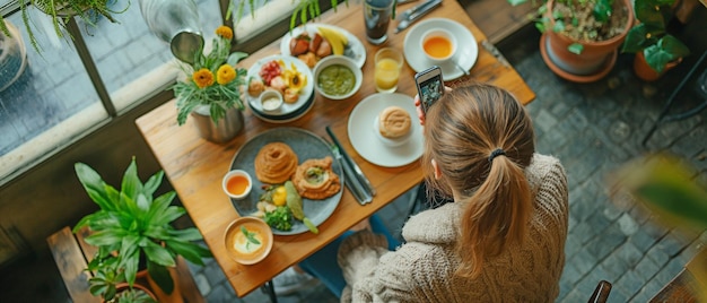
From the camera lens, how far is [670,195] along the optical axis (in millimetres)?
638

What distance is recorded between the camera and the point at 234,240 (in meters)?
2.12

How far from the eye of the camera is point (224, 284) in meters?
3.00

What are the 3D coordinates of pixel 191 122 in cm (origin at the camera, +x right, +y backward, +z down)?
(-56, -232, -10)

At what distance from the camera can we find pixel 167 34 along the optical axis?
210 centimetres

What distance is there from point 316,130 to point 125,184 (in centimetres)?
69

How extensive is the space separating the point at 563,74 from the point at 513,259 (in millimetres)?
1952

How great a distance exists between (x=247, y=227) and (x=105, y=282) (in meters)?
0.61

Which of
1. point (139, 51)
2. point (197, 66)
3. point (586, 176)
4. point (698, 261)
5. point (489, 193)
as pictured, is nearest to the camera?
point (698, 261)

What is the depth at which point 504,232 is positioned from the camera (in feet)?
5.27

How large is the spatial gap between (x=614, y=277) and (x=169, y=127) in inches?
81.7

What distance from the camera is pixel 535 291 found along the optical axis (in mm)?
1886

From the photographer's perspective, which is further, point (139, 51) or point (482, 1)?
point (482, 1)

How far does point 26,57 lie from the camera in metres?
2.25

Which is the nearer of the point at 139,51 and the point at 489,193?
the point at 489,193

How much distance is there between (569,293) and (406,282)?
150cm

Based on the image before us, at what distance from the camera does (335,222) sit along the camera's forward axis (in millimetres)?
2191

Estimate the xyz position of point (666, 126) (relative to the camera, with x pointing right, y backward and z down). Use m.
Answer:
(1.59, -3.41, -0.13)

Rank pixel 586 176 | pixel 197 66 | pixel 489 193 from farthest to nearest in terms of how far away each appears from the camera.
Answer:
pixel 586 176, pixel 197 66, pixel 489 193

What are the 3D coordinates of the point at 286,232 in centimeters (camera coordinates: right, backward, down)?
(-21, -214, 26)

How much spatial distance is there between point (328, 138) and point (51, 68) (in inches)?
38.9

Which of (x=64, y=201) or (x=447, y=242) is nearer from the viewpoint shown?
(x=447, y=242)

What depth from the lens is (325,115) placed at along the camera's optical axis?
7.75 ft
